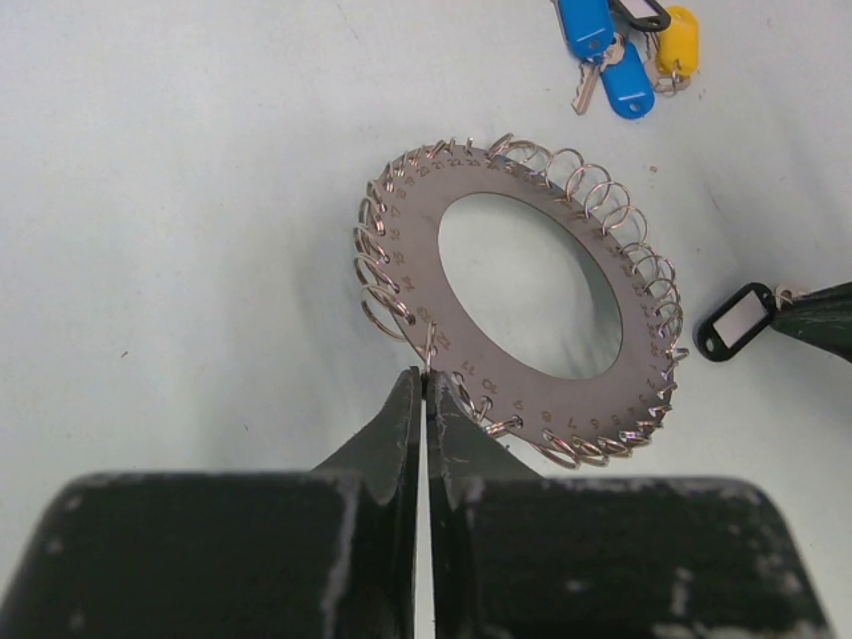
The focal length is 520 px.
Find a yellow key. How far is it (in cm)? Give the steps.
Position in the image: (679, 40)
Edges: (659, 41), (698, 41)
Apparent size = 698 - 659 = 39 px
Actual size ≈ 2.1 cm
Distance from the camera = focal length * actual size / apparent size = 520 * 2.1 / 39 = 28.0 cm
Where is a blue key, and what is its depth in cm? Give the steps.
Position in the image: (629, 87)
Edges: (606, 90), (646, 75)
Apparent size = sqrt((646 - 606)^2 + (90 - 75)^2) = 43 px
Actual size ≈ 2.2 cm
Distance from the camera = focal length * actual size / apparent size = 520 * 2.2 / 43 = 26.6 cm
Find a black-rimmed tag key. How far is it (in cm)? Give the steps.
Position in the image: (747, 313)
Edges: (722, 305), (751, 339)
Apparent size = sqrt((751 - 722)^2 + (339 - 305)^2) = 45 px
Actual size ≈ 2.1 cm
Distance from the camera = focal length * actual size / apparent size = 520 * 2.1 / 45 = 24.3 cm
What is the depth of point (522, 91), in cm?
26.1
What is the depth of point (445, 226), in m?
0.236
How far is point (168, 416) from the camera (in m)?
0.199
